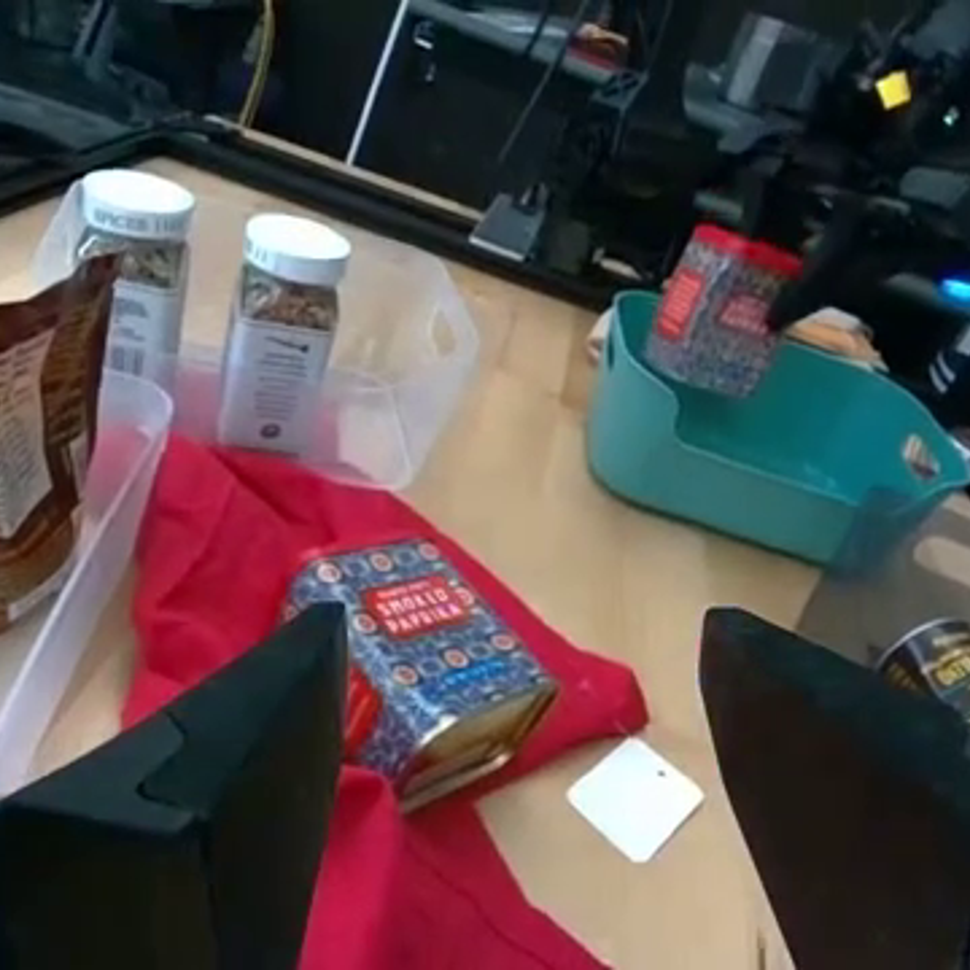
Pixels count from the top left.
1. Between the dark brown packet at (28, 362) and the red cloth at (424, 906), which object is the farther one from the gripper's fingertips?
The dark brown packet.
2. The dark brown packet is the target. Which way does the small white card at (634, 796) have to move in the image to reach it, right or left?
Left.
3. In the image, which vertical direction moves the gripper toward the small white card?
Down.
